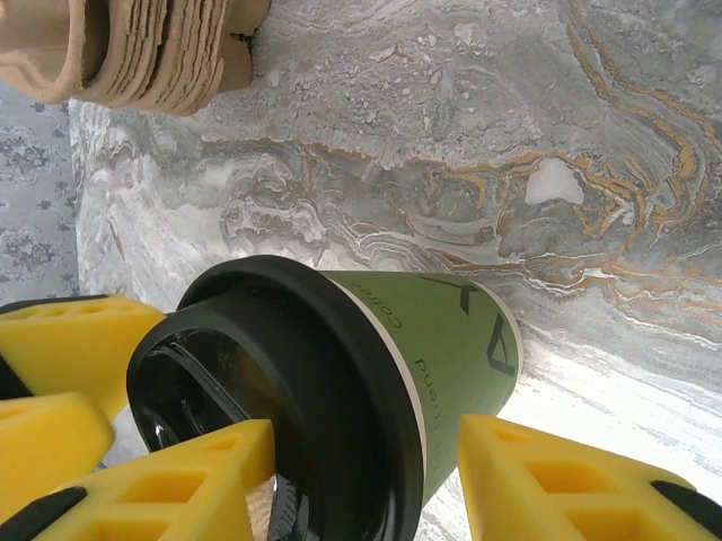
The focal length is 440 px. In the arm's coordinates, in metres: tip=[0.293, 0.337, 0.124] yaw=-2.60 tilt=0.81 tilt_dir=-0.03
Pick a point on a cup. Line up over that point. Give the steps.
Cup: pixel (463, 338)
Where the gripper would land: (367, 437)
Error right in the image ≈ -0.002 m
Error up in the image ≈ 0.014 m
Image right, in the arm's axes = (cos(yaw), sin(yaw)) = (cos(-2.60), sin(-2.60)) = (-0.857, -0.516)
Image up, in the arm's axes = (-sin(yaw), cos(yaw)) = (0.516, -0.857)
Move = error right × image right + error up × image up = -0.002 × (-0.857, -0.516) + 0.014 × (0.516, -0.857) = (0.009, -0.011) m
Goal = tip + move = (0.293, 0.337) + (0.009, -0.011) = (0.302, 0.326) m
Length of the move = √(0.009² + (-0.011)²) = 0.014 m
Lined up already (within 0.02 m)? 0.014 < 0.02, so yes
